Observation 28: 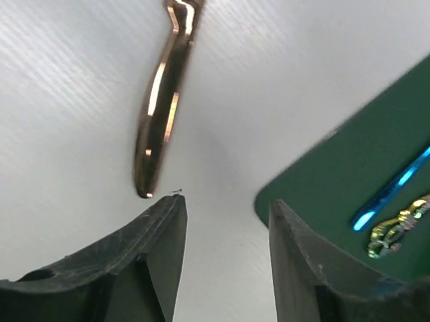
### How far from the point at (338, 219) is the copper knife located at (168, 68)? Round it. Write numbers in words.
six inches

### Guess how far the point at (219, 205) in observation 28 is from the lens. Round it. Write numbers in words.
nine inches

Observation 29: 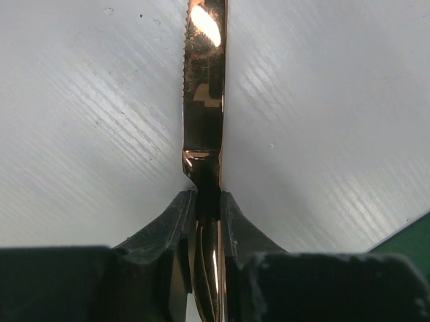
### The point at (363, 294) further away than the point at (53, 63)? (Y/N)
N

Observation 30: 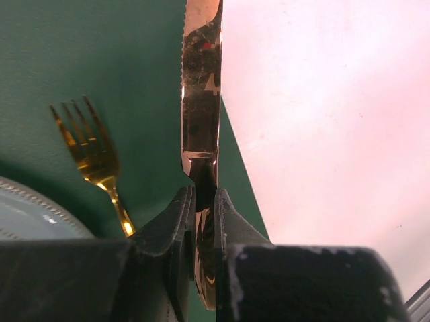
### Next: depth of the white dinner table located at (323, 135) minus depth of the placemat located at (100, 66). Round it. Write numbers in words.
three inches

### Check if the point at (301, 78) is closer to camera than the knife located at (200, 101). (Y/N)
N

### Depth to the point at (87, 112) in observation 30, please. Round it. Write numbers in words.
six inches

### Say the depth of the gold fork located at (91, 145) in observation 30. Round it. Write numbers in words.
six inches

